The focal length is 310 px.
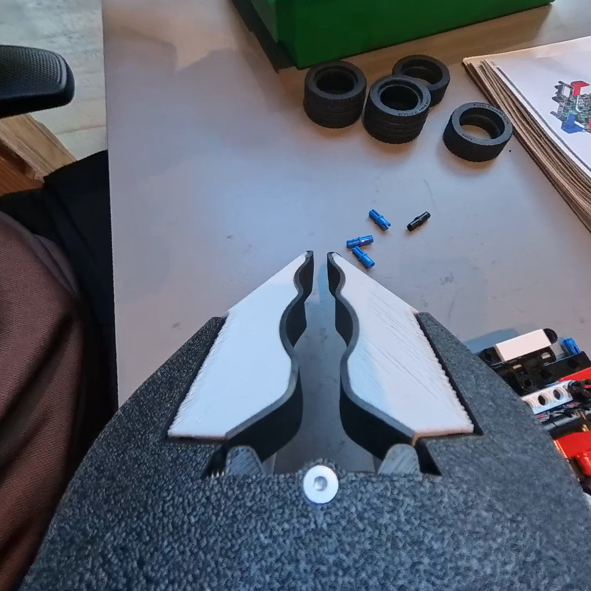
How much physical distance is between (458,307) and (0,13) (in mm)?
2375

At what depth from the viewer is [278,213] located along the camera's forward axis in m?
0.195

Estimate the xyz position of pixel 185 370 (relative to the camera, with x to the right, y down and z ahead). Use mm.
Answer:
(-27, 19, 81)

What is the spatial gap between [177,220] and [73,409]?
130mm

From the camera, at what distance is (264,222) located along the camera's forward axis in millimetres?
194

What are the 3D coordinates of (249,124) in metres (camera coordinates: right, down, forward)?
(-0.032, -0.126, 0.225)

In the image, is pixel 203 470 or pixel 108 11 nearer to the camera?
pixel 203 470

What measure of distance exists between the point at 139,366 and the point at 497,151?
0.255m

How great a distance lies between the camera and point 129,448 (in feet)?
0.212

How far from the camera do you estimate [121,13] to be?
0.283 m

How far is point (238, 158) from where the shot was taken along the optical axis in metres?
0.214

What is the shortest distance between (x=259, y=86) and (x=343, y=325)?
0.223 meters

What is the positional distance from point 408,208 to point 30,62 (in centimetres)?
36.8

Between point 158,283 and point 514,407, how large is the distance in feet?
0.574

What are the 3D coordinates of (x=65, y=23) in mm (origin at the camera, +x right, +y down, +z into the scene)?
(-1037, -1240, 1467)

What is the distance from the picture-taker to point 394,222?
7.39 inches

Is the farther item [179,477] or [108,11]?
[108,11]

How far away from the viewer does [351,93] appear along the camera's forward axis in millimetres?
200

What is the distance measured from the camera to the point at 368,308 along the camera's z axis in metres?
0.098

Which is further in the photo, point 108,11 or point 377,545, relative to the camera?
point 108,11

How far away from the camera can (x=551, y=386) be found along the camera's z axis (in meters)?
0.130
